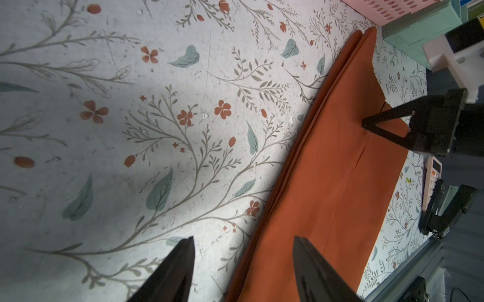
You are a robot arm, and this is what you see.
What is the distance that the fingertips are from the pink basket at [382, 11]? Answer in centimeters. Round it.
43 cm

